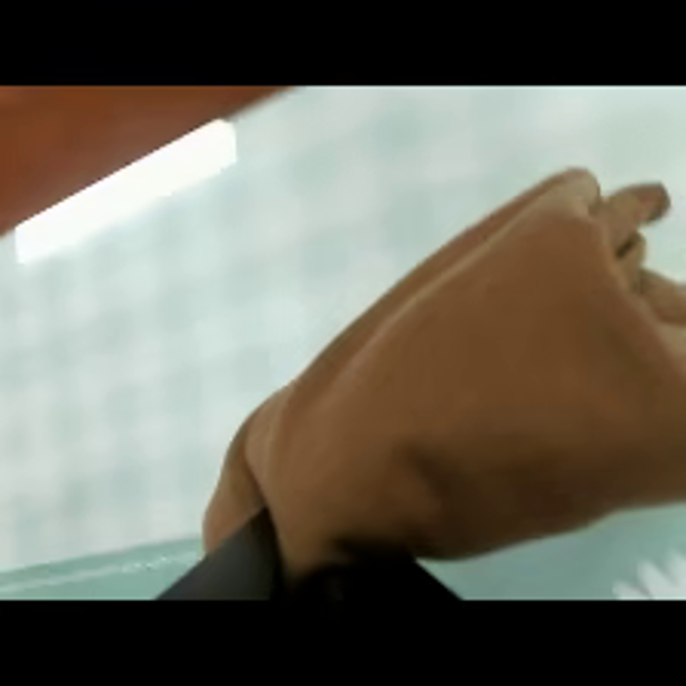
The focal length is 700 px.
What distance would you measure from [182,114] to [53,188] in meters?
0.18

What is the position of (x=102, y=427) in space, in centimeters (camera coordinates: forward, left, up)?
(69.8, 19.4, -4.6)

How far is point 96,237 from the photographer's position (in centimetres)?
71.2

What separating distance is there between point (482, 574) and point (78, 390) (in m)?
0.43

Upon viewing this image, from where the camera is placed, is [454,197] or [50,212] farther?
[50,212]

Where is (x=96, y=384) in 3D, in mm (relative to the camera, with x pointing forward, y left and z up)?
(705, 202, -3)

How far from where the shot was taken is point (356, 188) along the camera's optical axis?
56.7cm

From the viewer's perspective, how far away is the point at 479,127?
0.52 m

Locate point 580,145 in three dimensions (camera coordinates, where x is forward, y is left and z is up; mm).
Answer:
(482, -193, 161)

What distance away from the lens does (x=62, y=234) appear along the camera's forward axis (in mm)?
736

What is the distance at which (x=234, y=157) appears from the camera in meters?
0.63

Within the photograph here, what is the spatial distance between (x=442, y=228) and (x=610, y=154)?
12.1cm

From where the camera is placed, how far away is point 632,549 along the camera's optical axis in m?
0.46

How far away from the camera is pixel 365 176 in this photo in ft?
1.85

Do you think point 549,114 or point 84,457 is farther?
point 84,457

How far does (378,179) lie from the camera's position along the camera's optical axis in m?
0.56

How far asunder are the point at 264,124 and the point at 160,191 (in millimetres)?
125

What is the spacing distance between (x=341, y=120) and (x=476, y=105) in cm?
11.2

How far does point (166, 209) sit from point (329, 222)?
17.7 cm

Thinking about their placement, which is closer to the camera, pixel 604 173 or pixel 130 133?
pixel 604 173

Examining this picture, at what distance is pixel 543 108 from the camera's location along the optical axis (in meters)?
0.49
